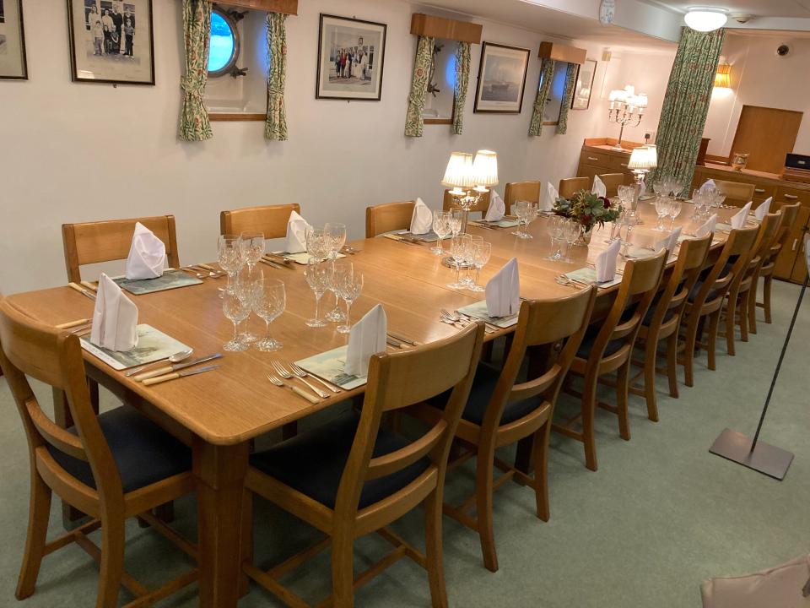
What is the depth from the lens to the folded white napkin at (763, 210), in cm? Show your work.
Edges: (772, 198), (754, 217)
Real size across the view ≈ 19.7 cm
Size in pixels = √((772 − 754)² + (217 − 198)²) = 26 px
Focal length ≈ 650 px
Depth = focal length × real size / size in pixels = 650 × 19.7 / 26 = 492.5 cm
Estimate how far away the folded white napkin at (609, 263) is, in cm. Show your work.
Edges: (613, 239), (606, 282)
Real size across the view ≈ 18.6 cm
Size in pixels = √((613 − 606)² + (282 − 239)²) = 44 px
Depth = focal length × real size / size in pixels = 650 × 18.6 / 44 = 274.8 cm
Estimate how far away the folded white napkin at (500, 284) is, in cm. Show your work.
Edges: (513, 257), (514, 315)
Real size across the view ≈ 19.9 cm
Size in pixels = √((514 − 513)² + (315 − 257)²) = 58 px
Depth = focal length × real size / size in pixels = 650 × 19.9 / 58 = 223.0 cm
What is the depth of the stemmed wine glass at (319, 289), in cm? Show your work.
Edges: (317, 261), (317, 327)
Real size across the view ≈ 21.5 cm
Size in pixels = 327 − 261 = 66 px
Depth = focal length × real size / size in pixels = 650 × 21.5 / 66 = 211.7 cm
